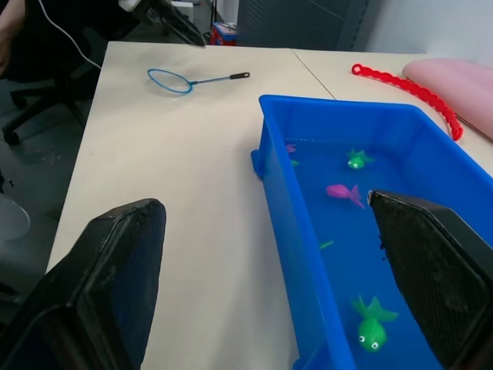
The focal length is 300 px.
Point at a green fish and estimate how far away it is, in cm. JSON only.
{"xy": [358, 158], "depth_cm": 36.0}
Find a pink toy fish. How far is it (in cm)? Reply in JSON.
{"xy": [337, 190], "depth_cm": 32.0}
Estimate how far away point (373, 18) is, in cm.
96.2
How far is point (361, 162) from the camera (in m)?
0.358
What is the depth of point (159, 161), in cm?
36.3
